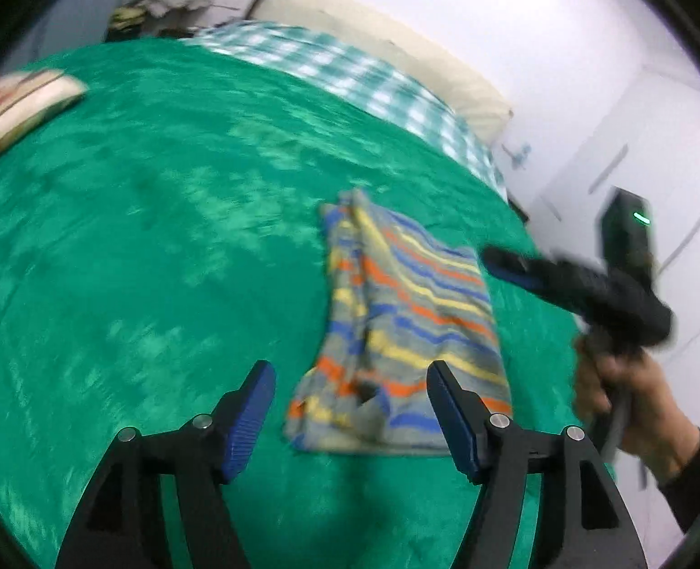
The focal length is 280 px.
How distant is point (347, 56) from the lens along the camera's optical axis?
39.99 inches

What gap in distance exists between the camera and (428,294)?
0.874ft

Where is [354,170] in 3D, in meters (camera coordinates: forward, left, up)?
(0.377, -0.007, 0.163)

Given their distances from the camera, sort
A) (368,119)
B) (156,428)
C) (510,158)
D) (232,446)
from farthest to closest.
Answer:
(510,158) → (368,119) → (156,428) → (232,446)

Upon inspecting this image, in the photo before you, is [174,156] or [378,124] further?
[378,124]

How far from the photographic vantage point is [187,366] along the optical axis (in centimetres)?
12.9

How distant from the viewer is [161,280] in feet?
0.48

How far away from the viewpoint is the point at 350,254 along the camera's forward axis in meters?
0.24

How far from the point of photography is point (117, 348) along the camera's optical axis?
109mm

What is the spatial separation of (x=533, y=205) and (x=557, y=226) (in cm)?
35.2

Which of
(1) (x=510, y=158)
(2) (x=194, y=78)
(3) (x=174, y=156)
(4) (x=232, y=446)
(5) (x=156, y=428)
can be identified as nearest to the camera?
(4) (x=232, y=446)

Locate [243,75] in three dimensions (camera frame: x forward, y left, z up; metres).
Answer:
(0.483, 0.248, 0.488)

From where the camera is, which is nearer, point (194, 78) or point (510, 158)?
point (194, 78)

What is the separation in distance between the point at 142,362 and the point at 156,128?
0.27 m

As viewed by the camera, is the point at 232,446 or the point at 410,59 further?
the point at 410,59

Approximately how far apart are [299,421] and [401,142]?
68.5cm

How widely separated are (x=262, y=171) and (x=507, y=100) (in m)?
1.84

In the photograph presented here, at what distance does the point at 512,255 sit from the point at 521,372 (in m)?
0.17

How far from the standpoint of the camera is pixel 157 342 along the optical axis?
0.12 metres

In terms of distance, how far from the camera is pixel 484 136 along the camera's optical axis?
52.92 inches

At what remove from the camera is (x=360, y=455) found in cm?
14.6

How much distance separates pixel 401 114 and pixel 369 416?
1140 mm

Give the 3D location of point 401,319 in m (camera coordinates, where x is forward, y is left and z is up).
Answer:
(0.215, -0.040, -0.027)
